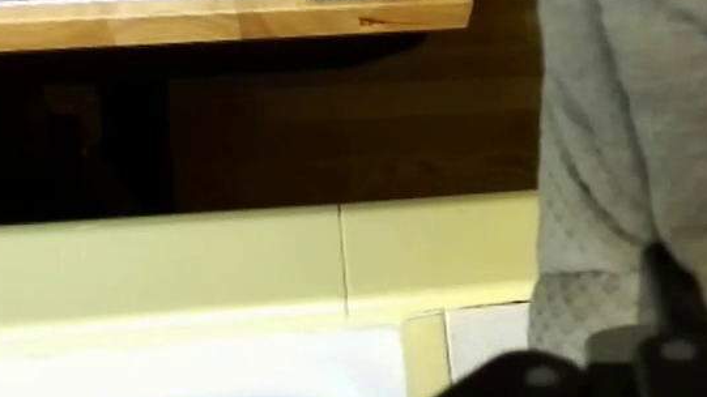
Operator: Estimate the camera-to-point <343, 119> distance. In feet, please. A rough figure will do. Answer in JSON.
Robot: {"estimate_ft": 4}
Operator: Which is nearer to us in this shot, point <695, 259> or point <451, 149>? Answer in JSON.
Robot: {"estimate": "point <695, 259>"}
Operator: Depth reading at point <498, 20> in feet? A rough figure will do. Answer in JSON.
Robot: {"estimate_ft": 5}
